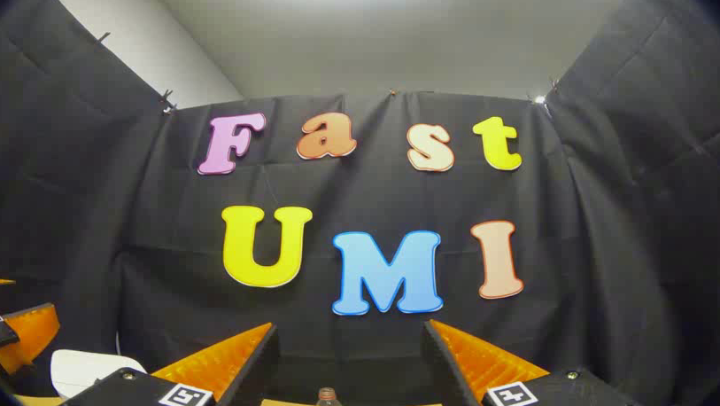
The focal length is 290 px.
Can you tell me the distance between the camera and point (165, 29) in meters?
1.62

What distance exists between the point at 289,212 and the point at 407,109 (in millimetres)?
684

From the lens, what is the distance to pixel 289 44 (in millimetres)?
2033

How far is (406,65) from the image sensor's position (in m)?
2.09

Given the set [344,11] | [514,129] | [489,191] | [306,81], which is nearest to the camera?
[489,191]

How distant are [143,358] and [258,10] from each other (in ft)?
8.56

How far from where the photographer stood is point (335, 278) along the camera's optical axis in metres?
0.86

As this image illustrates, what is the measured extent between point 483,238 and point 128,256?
1292 mm

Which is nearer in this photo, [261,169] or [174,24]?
[261,169]

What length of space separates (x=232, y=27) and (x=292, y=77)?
0.82 m

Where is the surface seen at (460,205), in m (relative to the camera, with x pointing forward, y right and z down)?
(0.939, 0.347, 0.008)

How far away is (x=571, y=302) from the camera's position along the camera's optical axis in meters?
0.69

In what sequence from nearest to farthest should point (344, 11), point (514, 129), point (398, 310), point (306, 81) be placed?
point (398, 310), point (514, 129), point (344, 11), point (306, 81)

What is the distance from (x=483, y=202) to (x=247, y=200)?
0.83 meters

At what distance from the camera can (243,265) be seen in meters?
0.87

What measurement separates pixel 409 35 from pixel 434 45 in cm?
20.8

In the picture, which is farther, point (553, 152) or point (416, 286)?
point (553, 152)

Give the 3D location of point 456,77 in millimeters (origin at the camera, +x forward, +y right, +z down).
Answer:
(2085, 815, -1186)

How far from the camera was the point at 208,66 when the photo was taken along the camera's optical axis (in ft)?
7.05

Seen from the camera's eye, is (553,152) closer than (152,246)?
No

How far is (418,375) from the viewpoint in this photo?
2.325ft

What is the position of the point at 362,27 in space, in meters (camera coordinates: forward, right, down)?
(1.776, 0.035, -1.504)

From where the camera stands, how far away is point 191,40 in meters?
1.92
